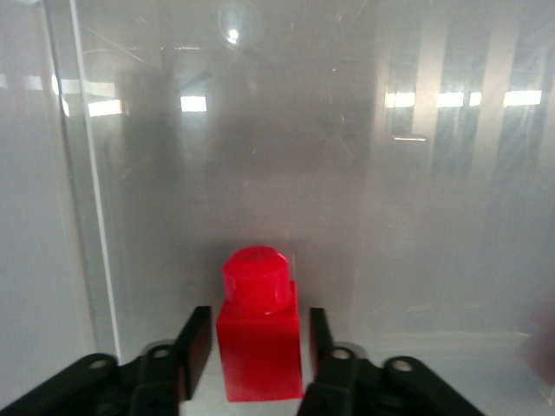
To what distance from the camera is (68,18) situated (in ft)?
0.42

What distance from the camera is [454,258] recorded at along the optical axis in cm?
15.1

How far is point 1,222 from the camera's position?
0.15 metres

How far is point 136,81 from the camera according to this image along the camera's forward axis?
0.439 ft

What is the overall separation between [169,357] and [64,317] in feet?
0.28

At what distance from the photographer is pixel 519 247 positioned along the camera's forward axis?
14.9cm

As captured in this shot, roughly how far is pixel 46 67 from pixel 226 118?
2.94 inches

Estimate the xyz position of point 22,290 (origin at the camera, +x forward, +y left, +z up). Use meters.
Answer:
(0.161, 0.124, -0.038)

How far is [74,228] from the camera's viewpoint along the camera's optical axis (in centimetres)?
15.1

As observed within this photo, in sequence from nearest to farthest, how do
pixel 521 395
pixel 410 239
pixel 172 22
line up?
1. pixel 172 22
2. pixel 410 239
3. pixel 521 395

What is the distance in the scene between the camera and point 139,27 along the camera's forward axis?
0.13m

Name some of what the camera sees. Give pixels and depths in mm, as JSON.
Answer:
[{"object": "red block", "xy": [258, 351], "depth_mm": 126}]

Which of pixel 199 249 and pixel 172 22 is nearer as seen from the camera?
pixel 172 22

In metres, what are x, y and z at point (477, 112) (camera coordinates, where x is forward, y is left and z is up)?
(0.134, -0.079, 0.040)

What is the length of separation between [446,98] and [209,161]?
9.9cm

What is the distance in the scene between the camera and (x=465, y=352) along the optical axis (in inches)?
6.47

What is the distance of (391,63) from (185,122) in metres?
0.09

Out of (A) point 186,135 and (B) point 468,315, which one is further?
(B) point 468,315
